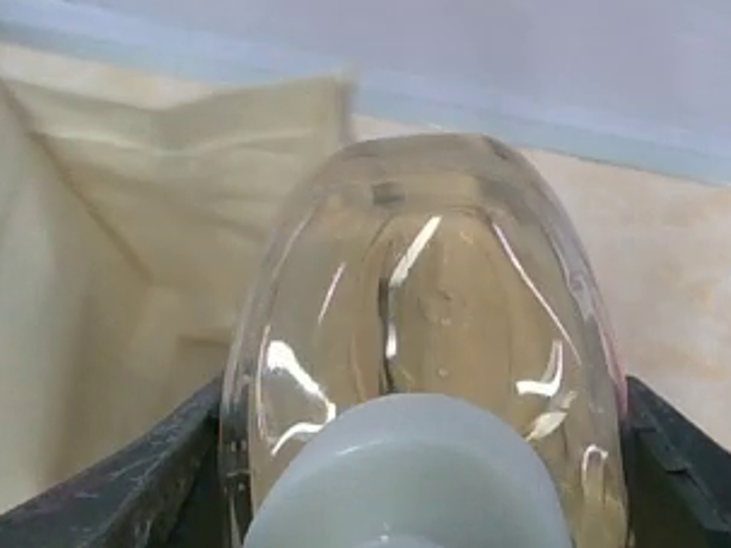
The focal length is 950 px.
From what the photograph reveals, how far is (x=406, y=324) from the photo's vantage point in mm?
119

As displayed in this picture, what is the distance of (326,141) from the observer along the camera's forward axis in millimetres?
385

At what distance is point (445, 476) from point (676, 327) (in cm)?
51.8

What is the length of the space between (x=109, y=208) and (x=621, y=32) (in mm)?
343

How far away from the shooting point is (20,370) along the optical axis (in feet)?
1.17

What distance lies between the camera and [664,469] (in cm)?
10.3

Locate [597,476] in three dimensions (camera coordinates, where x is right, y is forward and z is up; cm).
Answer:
(3.0, 12.1, -2.6)

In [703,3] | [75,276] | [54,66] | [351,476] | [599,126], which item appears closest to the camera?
[351,476]

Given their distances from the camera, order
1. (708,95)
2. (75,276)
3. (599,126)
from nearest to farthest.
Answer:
(75,276) < (708,95) < (599,126)

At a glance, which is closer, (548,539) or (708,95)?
(548,539)

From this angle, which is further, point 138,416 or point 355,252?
point 138,416

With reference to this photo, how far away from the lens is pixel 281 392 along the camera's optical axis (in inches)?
4.68

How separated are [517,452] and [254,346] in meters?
0.04

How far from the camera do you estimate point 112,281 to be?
15.65 inches

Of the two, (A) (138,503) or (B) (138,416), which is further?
(B) (138,416)

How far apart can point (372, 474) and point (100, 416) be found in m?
0.33

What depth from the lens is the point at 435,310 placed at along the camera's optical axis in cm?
11.9

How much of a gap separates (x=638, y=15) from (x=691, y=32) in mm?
34

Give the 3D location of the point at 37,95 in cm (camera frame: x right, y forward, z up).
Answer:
(-11.7, 35.1, 6.4)

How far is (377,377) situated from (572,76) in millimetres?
544

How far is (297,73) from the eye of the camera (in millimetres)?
684

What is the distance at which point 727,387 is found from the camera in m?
0.55

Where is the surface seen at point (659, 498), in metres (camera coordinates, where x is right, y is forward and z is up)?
(0.034, 0.106, -0.026)
